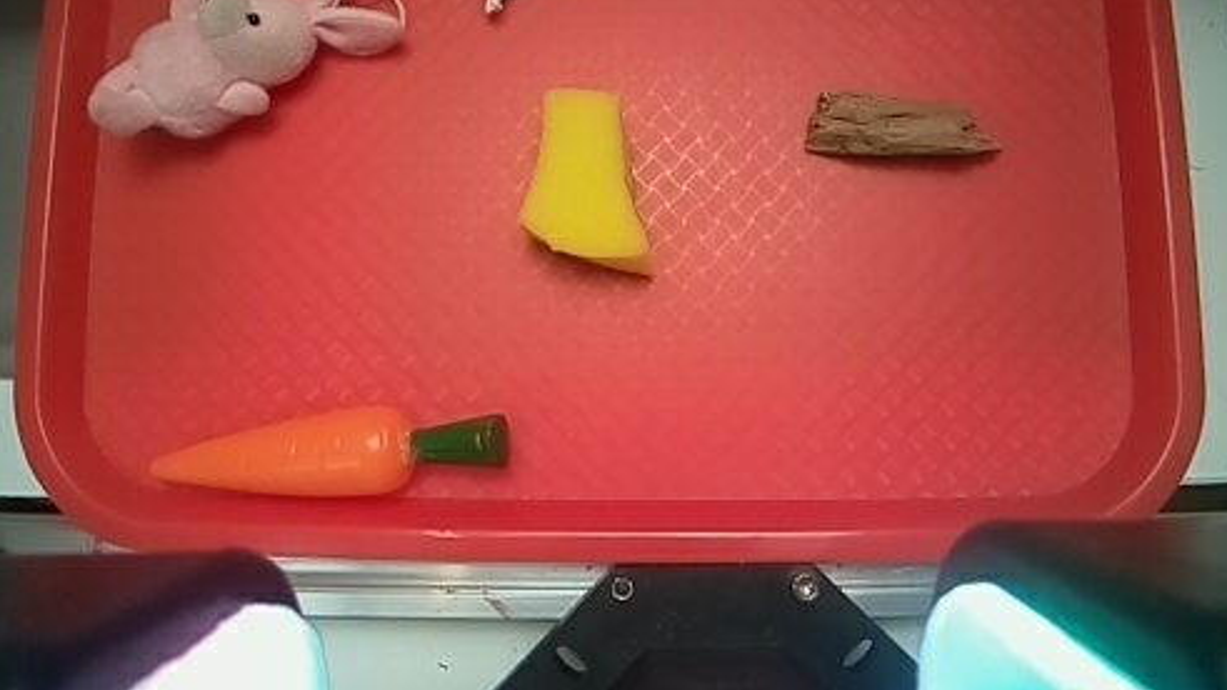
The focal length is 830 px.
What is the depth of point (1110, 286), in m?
0.292
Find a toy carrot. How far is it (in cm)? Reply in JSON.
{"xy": [326, 451], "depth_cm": 27.4}
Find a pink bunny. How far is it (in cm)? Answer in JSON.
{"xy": [226, 56], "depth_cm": 27.7}
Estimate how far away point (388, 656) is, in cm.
28.7
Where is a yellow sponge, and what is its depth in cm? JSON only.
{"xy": [586, 181], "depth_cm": 26.9}
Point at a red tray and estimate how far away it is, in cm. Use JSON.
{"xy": [838, 418], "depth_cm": 28.9}
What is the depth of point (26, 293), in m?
0.286
